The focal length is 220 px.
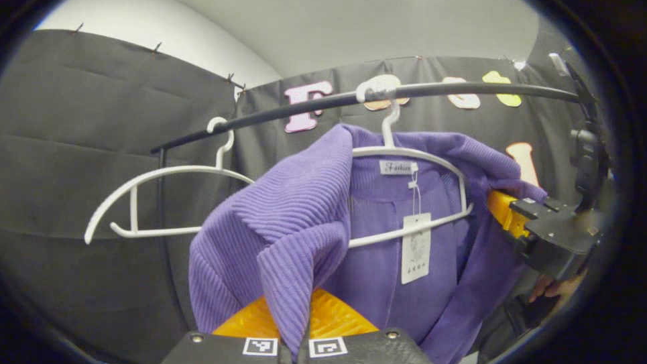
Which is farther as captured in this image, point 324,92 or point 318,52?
point 318,52

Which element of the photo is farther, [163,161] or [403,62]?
[403,62]

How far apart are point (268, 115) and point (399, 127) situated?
2.450 feet

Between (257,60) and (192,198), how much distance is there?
6.695 feet

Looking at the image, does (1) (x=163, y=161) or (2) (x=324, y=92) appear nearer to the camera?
(1) (x=163, y=161)

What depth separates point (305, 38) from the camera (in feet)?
6.470

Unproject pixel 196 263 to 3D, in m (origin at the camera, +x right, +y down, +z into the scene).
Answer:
(-0.089, 0.069, 0.126)

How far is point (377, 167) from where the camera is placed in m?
0.229

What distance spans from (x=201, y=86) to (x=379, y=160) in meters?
1.324

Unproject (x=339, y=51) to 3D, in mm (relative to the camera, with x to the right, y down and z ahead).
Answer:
(279, -1849, 2233)

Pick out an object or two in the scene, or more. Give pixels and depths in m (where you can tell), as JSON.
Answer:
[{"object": "purple ribbed cardigan", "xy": [289, 233]}, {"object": "white hanger", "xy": [430, 159]}, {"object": "black rail", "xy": [463, 88]}, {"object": "paper tag", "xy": [415, 248], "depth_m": 0.239}]

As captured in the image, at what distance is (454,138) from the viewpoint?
0.247m

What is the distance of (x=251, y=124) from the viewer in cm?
30.6

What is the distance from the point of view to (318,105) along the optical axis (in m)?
0.267

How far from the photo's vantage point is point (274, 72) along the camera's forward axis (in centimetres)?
233.4

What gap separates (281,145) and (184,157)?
20.66 inches

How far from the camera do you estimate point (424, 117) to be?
2.765 feet

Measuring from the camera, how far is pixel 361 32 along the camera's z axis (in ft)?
6.057
